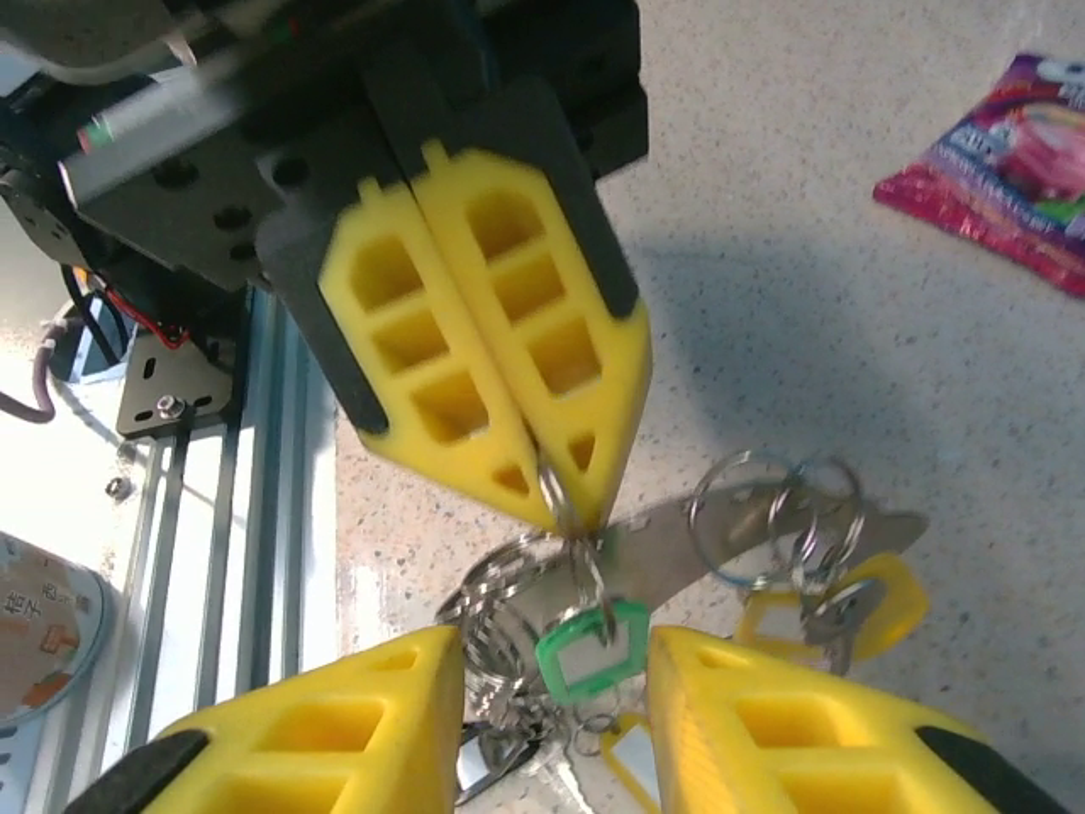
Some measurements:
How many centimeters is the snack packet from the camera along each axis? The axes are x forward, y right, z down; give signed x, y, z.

(33.8, 23.4, -11.9)

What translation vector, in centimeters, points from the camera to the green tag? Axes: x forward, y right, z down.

(11.5, 0.6, 4.4)

